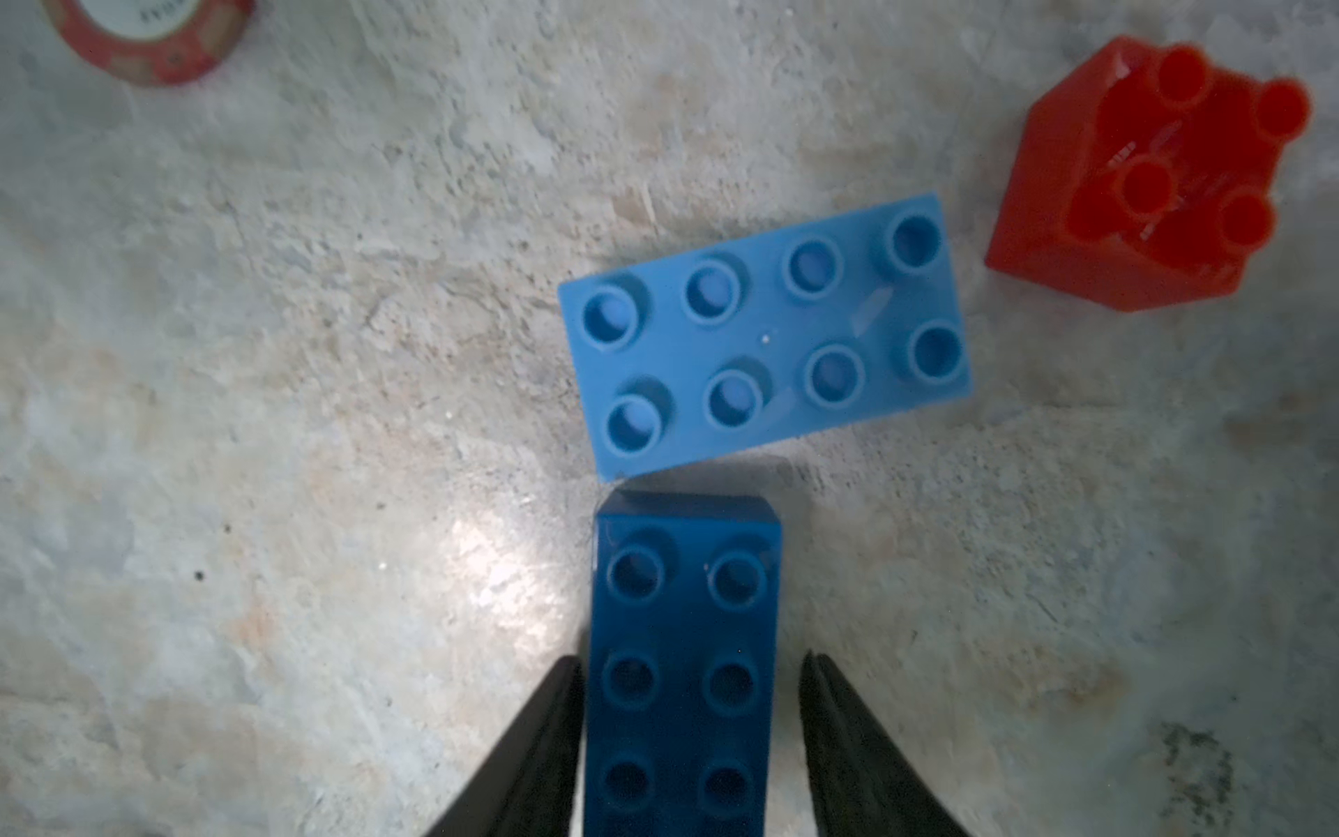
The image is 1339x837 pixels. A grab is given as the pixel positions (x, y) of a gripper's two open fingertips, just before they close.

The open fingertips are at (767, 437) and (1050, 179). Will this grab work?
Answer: No

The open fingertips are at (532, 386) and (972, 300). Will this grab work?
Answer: Yes

